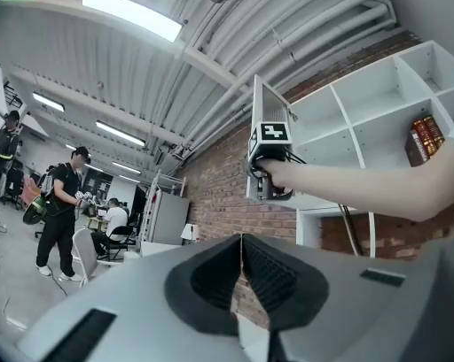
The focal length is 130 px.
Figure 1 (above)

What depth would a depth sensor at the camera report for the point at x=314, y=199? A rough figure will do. 47 centimeters
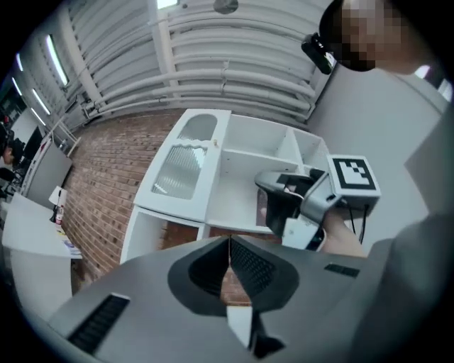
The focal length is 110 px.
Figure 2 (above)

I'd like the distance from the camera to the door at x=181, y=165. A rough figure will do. 43 centimeters
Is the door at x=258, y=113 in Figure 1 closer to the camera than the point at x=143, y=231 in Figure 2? No
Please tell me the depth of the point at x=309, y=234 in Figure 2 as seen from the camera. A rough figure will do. 10 centimeters
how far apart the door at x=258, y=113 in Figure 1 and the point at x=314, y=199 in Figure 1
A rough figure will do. 42 centimeters
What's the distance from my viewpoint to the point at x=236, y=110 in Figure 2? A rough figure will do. 120 centimeters
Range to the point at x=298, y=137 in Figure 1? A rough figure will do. 66 centimeters
